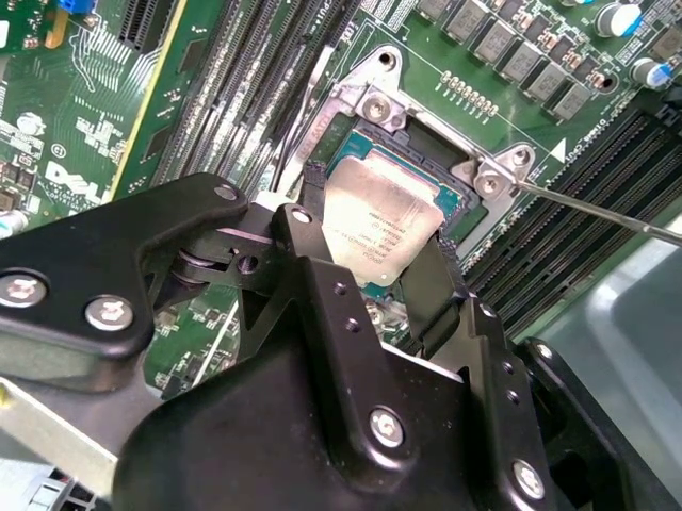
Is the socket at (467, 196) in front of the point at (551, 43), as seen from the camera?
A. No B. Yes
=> A
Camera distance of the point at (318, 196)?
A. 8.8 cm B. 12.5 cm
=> B
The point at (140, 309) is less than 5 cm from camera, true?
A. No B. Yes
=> A
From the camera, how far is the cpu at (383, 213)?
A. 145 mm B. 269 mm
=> A
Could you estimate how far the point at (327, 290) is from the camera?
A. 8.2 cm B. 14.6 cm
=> A
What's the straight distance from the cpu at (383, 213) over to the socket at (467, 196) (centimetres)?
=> 3.1 cm
